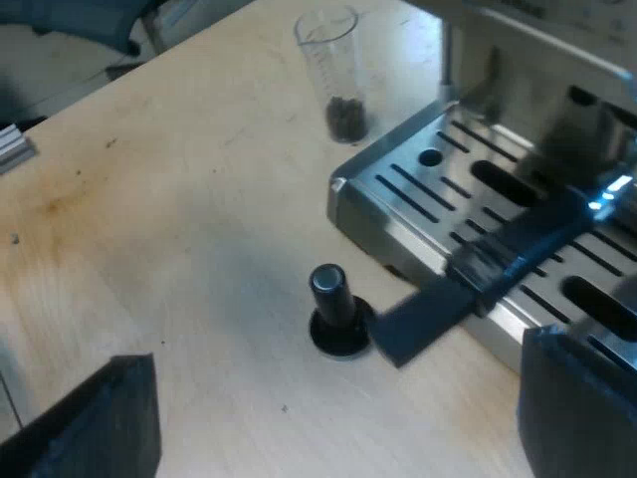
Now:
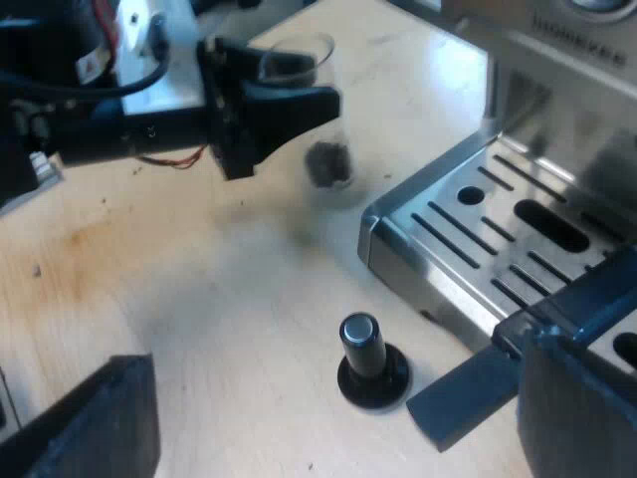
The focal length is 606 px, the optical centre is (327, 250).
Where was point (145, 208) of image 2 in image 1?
[120, 178]
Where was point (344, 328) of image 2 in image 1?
[314, 278]
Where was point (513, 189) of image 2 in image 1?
[468, 152]
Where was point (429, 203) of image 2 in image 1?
[392, 165]
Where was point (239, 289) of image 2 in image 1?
[214, 251]
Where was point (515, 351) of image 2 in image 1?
[464, 279]
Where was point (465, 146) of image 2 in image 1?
[425, 114]
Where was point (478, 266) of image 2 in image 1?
[437, 221]
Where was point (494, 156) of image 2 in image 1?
[452, 122]
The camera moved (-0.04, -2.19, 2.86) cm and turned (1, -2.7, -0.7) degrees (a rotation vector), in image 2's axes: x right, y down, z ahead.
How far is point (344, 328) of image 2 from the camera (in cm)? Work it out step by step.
In image 1: (314, 278)
Lens distortion: small
With the camera's turn undone = (314, 278) rotated by (-1, 2.7, 0.7) degrees = (342, 289)
Shift in y = 289 − 328 = -39 px
Pixels from centre = 289 − 250 = 39 px
Depth = (focal length × move down − pixels from centre × move ahead) / shift = (606 × (-2.19) − 39 × 2.86) / (-39) = (-1327.14 − 111.54) / (-39) = -1438.68 / (-39) = 36.9 cm
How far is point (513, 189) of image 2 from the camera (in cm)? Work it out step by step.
In image 1: (468, 152)
Lens distortion: small
With the camera's turn undone = (468, 152) rotated by (-1, 2.7, 0.7) degrees = (499, 164)
Shift in y = 164 − 189 = -25 px
Pixels from centre = 164 − 250 = -86 px
Depth = (focal length × move down − pixels from centre × move ahead) / shift = (606 × (-2.19) − (-86) × 2.86) / (-25) = (-1327.14 − (-245.96)) / (-25) = -1081.18 / (-25) = 43.2 cm
